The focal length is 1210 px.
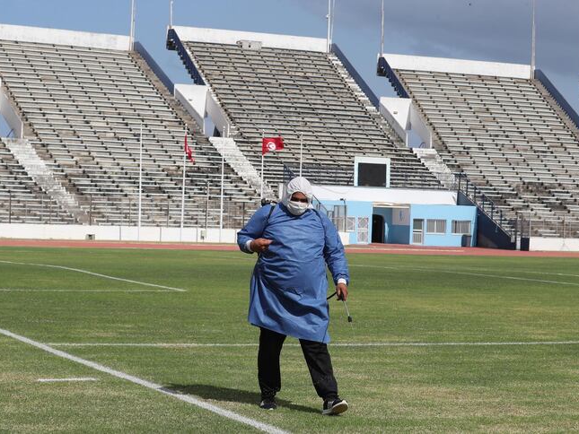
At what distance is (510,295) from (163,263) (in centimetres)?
1550

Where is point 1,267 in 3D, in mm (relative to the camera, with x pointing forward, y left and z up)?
(32559, 7743, -1363)

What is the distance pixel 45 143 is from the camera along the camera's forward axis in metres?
73.2

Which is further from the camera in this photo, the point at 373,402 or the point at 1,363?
the point at 1,363

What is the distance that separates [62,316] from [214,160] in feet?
193

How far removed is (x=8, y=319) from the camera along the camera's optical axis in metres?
17.4

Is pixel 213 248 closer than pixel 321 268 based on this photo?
No

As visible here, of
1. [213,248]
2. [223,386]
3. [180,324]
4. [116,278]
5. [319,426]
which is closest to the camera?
[319,426]

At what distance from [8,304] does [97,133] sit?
57266 millimetres

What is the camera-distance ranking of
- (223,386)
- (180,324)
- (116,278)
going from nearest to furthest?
1. (223,386)
2. (180,324)
3. (116,278)

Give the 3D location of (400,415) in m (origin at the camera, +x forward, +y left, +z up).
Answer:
(9.65, -0.89, -1.59)

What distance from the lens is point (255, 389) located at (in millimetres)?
11047

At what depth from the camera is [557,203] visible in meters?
79.2

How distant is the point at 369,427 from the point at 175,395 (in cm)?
202

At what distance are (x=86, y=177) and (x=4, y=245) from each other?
17.9 metres

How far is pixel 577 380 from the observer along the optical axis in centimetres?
1202

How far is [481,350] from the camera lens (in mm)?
14794

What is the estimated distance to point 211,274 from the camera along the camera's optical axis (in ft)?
107

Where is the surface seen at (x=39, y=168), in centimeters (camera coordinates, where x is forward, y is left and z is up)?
(7010, 1445, 283)

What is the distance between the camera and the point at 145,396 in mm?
10283

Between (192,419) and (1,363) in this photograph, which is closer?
(192,419)

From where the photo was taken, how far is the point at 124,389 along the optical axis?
10.7 m

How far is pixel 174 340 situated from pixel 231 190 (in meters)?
57.7
